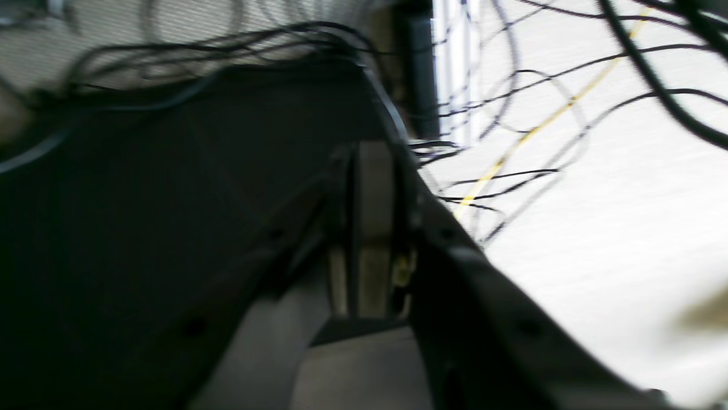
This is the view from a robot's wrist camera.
distance between point x=234, y=316 and point x=434, y=240 (cm) = 4.1
distance between point x=498, y=287 and point x=412, y=129 (cm) = 61.1
distance between point x=287, y=345 and point x=435, y=215 (cm) = 4.1
farther target (point x=498, y=287, point x=435, y=215) = point x=435, y=215
point x=287, y=345 distance from lens (cm) = 8.1
